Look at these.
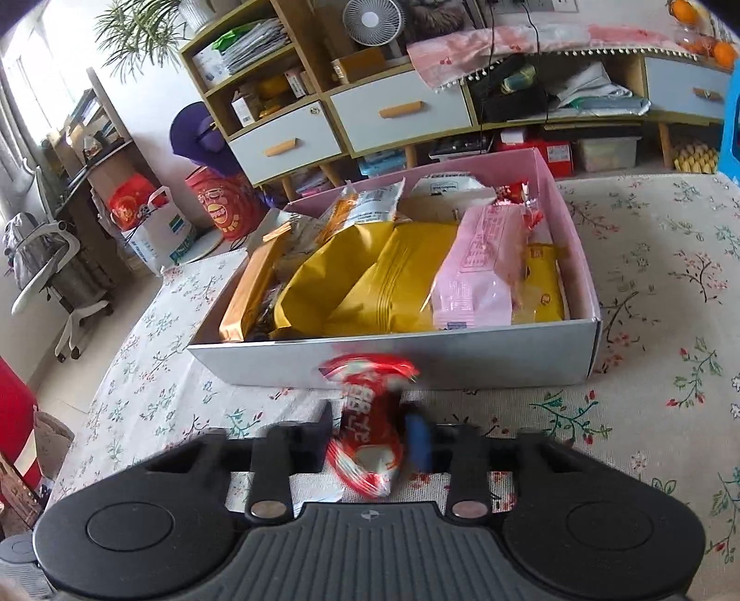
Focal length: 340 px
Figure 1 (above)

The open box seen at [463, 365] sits 155 millimeters from the camera.
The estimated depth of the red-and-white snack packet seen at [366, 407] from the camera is 128 millimeters.
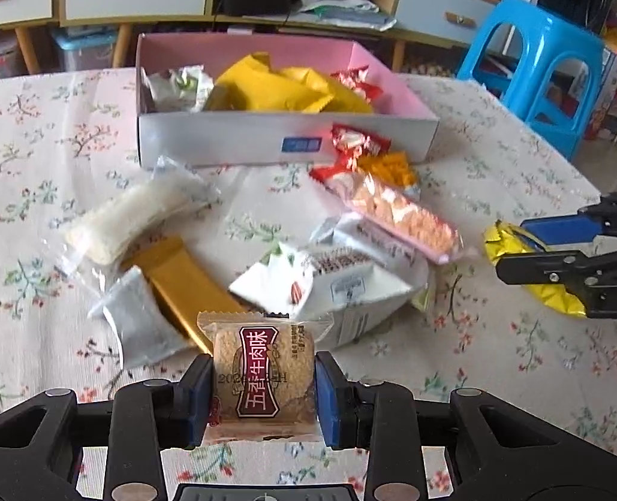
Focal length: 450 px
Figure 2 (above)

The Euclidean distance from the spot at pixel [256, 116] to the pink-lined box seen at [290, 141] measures 36 millimeters.
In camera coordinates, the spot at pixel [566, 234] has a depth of 257 millimeters.
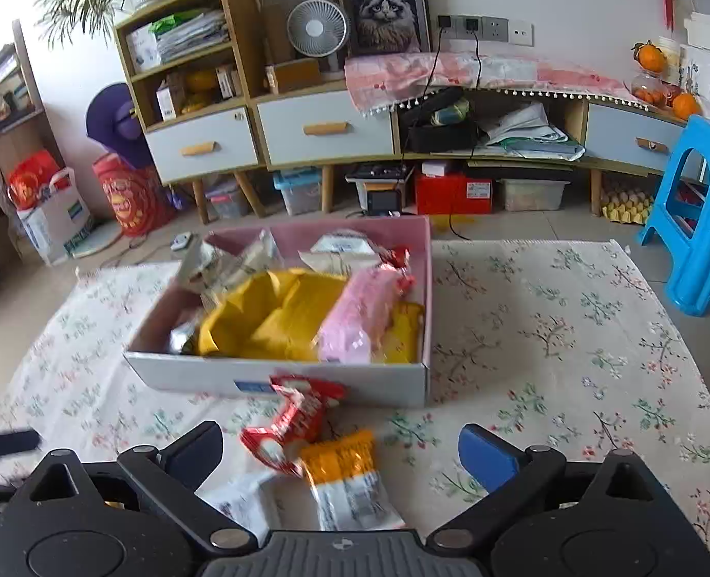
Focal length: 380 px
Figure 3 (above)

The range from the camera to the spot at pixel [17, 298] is 1229 millimeters.
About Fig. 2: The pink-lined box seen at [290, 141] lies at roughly 341 millimeters from the camera.
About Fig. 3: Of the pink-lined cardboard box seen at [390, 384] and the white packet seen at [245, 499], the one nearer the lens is the white packet.
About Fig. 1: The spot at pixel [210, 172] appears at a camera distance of 1140 millimeters.
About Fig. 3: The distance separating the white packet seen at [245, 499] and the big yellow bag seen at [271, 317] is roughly 141 millimeters.
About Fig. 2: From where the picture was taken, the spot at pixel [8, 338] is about 197 millimeters away.
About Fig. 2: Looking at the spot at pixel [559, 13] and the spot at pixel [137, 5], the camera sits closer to the spot at pixel [137, 5].
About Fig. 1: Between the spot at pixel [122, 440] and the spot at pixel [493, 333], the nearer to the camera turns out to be the spot at pixel [493, 333].
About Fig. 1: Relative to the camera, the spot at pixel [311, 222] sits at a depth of 283 millimeters.
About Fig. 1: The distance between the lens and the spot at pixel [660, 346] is 141 millimeters.
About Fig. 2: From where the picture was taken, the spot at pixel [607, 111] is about 1556 millimeters away.
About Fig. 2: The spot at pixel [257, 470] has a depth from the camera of 181 millimeters.
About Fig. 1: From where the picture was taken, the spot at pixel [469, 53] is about 651 millimeters away.
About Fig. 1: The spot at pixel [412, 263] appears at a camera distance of 189 millimeters.
